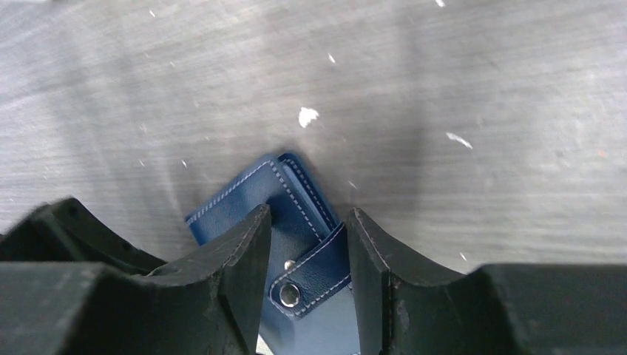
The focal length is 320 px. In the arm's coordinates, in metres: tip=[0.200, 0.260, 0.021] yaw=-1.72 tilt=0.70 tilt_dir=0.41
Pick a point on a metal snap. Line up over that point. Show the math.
Metal snap: pixel (288, 292)
Going straight down, the gripper lands at: (308, 214)
Error right in the image: about -0.002 m
Error up in the image: about -0.032 m
Image right, in the arm's axes = (cos(yaw), sin(yaw)) = (cos(-1.72), sin(-1.72)) = (-0.149, -0.989)
Image up, in the arm's axes = (-sin(yaw), cos(yaw)) = (0.989, -0.149)
Move = error right * image right + error up * image up = -0.002 * (-0.149, -0.989) + (-0.032) * (0.989, -0.149) = (-0.031, 0.007) m
Target = tip + move = (0.200, 0.260) + (-0.031, 0.007) = (0.169, 0.267) m
Distance to move = sqrt((-0.031)^2 + 0.007^2) = 0.032 m
Lined up already (within 0.02 m)? 0.032 >= 0.02, so no
